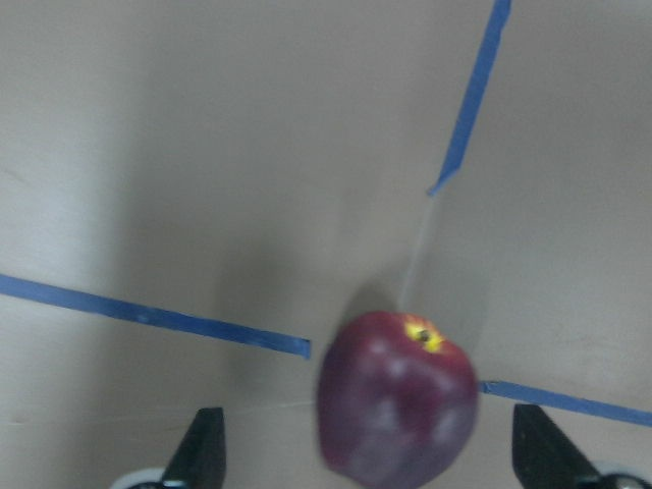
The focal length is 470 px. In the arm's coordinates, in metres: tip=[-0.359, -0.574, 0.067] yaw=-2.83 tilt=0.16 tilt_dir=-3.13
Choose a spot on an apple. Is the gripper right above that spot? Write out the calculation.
Apple: at (397, 391)
Where the gripper would land: (328, 332)
Offset right in the picture ≈ 0.021 m
Offset up in the picture ≈ -0.008 m
Picture right, in the arm's axes = (cos(yaw), sin(yaw)) = (cos(-2.83), sin(-2.83)) = (-0.952, -0.307)
Picture up, in the arm's axes = (-sin(yaw), cos(yaw)) = (0.307, -0.952)
Move = offset right × picture right + offset up × picture up = 0.021 × (-0.952, -0.307) + (-0.008) × (0.307, -0.952) = (-0.022, 0.001) m
Target = tip + move = (-0.359, -0.574) + (-0.022, 0.001) = (-0.381, -0.573) m
Distance to move = √((-0.022)² + 0.001²) = 0.022 m
Lined up (within 0.02 m)? 0.022 ≥ 0.02, so no
